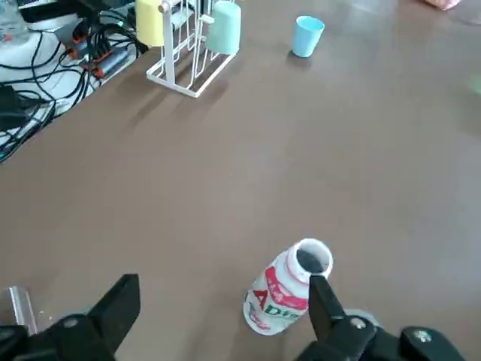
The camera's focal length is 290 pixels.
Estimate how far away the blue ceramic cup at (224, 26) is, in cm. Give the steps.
Real span ≈ 6.2 cm
Edge pixels: (210, 24), (240, 30)
Span in pixels = √((240 − 210)² + (30 − 24)²) = 31 px
Distance = focal length × real span ÷ span in pixels = 290 × 6.2 ÷ 31 = 58.0 cm
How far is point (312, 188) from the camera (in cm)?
55.0
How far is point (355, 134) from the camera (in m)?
0.66
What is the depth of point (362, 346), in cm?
8.5
